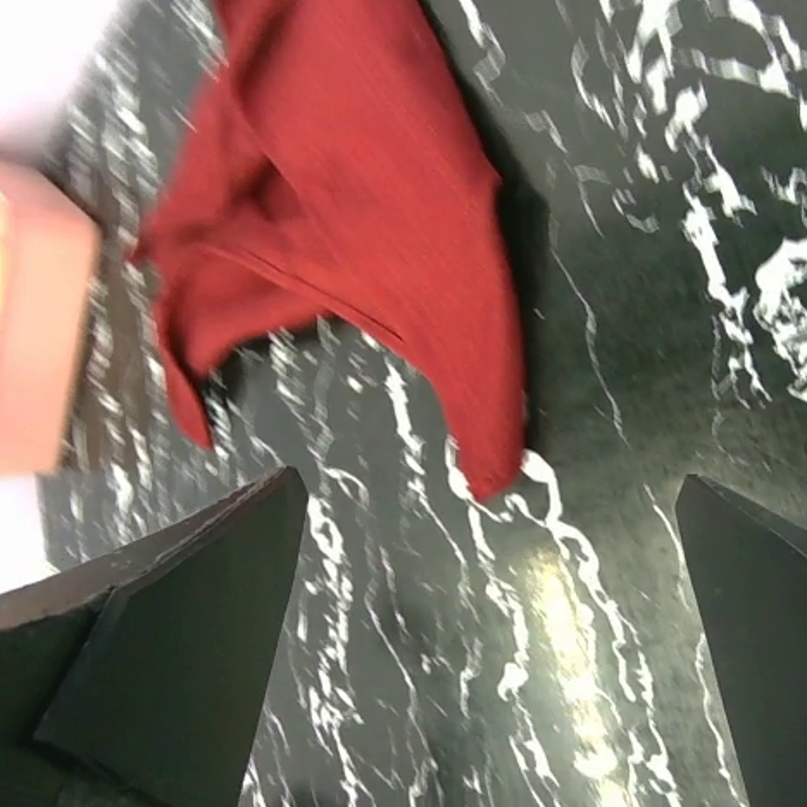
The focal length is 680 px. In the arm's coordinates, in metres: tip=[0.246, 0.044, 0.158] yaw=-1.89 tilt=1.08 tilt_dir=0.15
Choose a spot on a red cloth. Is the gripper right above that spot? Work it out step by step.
Red cloth: at (333, 187)
Spot straight below the gripper: (736, 460)
Error right in the picture: about -0.216 m
Error up in the picture: about 0.151 m
Picture right, in the arm's axes = (cos(yaw), sin(yaw)) = (cos(-1.89), sin(-1.89)) = (-0.314, -0.949)
Picture up, in the arm's axes = (-sin(yaw), cos(yaw)) = (0.949, -0.314)
Move = error right * picture right + error up * picture up = -0.216 * (-0.314, -0.949) + 0.151 * (0.949, -0.314) = (0.211, 0.158) m
Goal = tip + move = (0.246, 0.044) + (0.211, 0.158) = (0.457, 0.202) m
Distance to move = sqrt(0.211^2 + 0.158^2) = 0.264 m
Lined up (within 0.02 m)? 0.264 >= 0.02, so no
